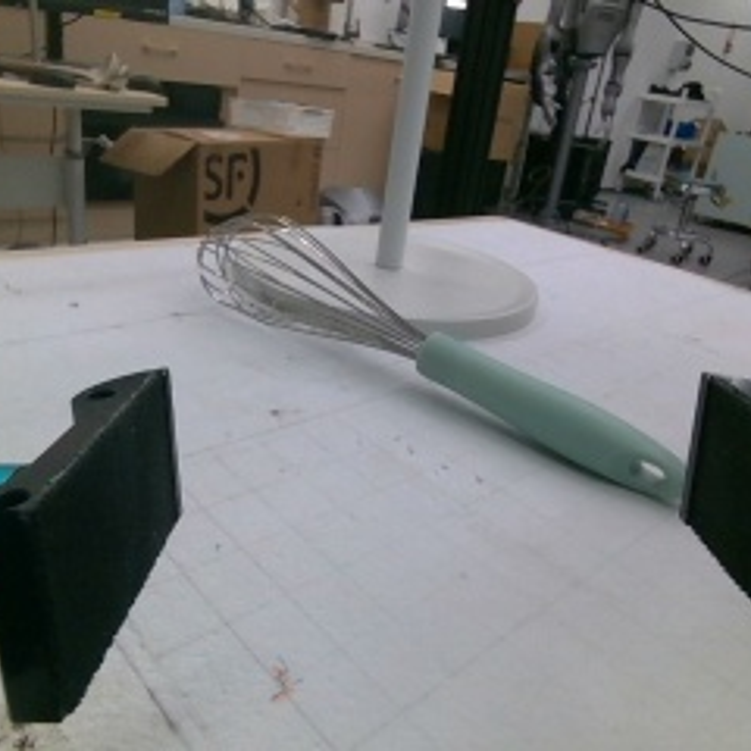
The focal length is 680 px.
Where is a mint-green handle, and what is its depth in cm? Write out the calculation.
Position in the image: (561, 420)
Opposite edges: (539, 444), (564, 393)
Apparent span = sqrt((564 - 539)^2 + (444 - 393)^2) = 57 px
True span ≈ 2.3 cm
Distance = focal length * true span / apparent span = 680 * 2.3 / 57 = 27.4 cm
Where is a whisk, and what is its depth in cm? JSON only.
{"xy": [276, 276], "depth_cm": 42.3}
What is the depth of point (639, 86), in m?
4.59
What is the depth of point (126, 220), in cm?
259.0
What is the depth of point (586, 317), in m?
0.47
